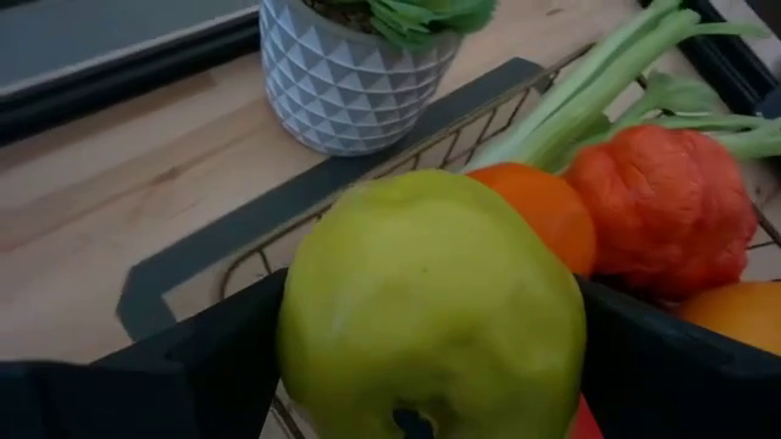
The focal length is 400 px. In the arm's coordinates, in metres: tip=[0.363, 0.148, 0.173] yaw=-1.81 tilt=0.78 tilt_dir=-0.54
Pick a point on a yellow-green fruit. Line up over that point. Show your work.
Yellow-green fruit: at (427, 305)
Going straight down, the gripper lands at: (429, 292)
Gap right in the picture ≈ -0.013 m
Gap up in the picture ≈ -0.010 m
Picture right, in the arm's axes = (cos(yaw), sin(yaw)) = (cos(-1.81), sin(-1.81)) = (-0.237, -0.972)
Picture up, in the arm's axes = (-sin(yaw), cos(yaw)) = (0.972, -0.237)
Move = gap right × picture right + gap up × picture up = -0.013 × (-0.237, -0.972) + (-0.010) × (0.972, -0.237) = (-0.007, 0.015) m
Goal = tip + move = (0.363, 0.148) + (-0.007, 0.015) = (0.356, 0.163) m
Distance to move = √((-0.007)² + 0.015²) = 0.017 m
Lined up before moving (within 0.02 m)? 0.017 < 0.02, so yes
